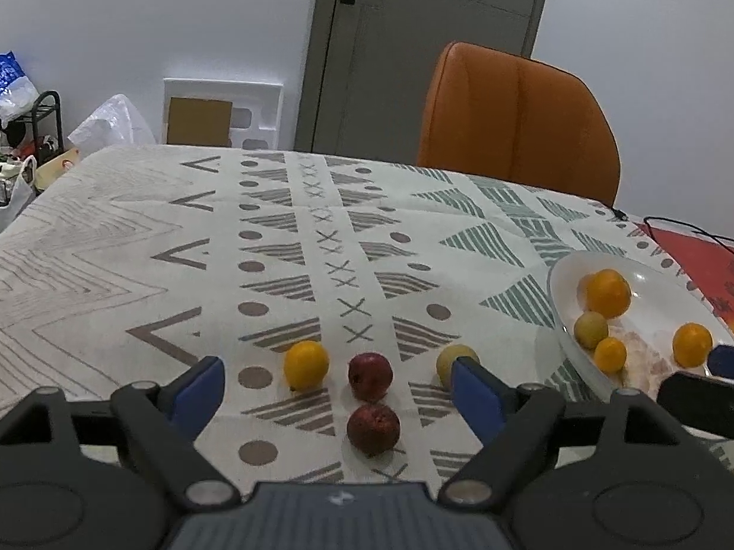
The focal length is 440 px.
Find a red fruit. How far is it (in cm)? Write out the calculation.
Location: (368, 369)
Edge pixels: (348, 377), (392, 377)
Apparent span = 392 − 348 = 44 px
Real span ≈ 2.3 cm
Depth = focal length × real span / apparent span = 440 × 2.3 / 44 = 23.0 cm
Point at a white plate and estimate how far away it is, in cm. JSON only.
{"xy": [662, 305], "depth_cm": 32.1}
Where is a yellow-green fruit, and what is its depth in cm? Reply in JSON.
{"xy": [589, 327], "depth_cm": 27.8}
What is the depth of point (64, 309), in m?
0.234
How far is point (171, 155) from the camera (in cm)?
45.2
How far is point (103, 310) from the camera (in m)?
0.241
